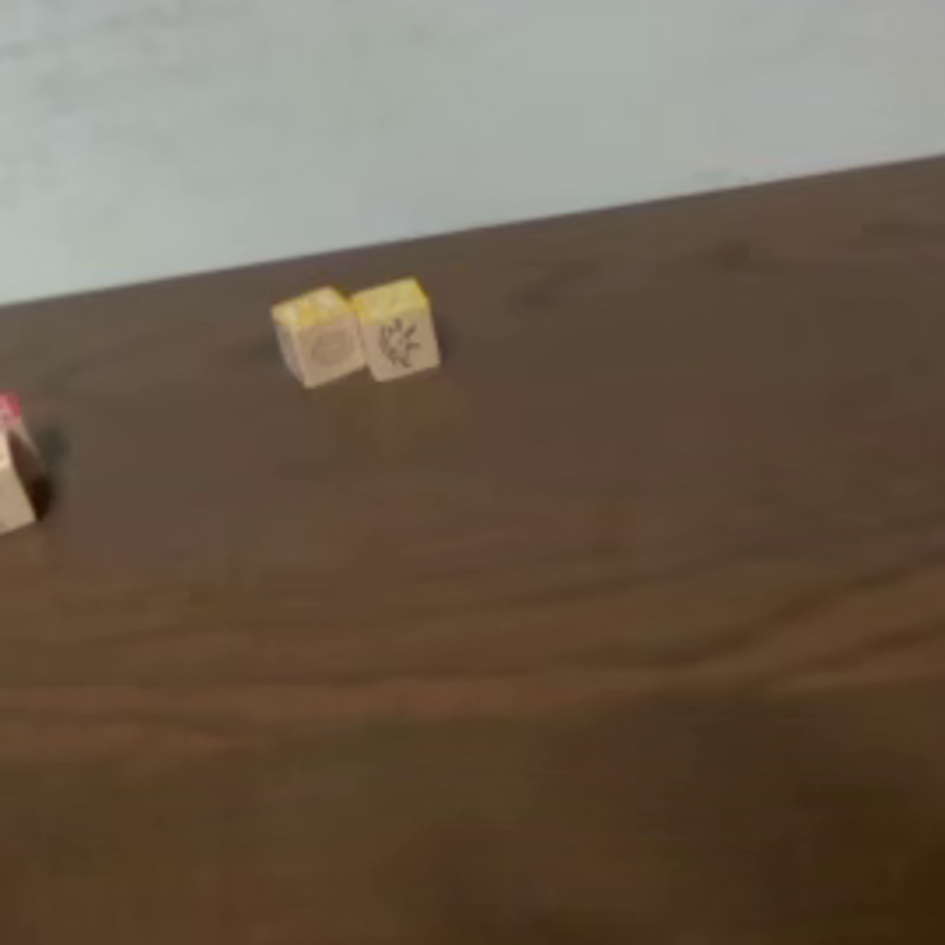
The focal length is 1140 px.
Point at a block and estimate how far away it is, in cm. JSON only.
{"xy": [393, 306], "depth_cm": 48.9}
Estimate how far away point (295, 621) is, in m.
0.37
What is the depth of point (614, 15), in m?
0.55
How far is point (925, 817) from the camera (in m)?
0.27
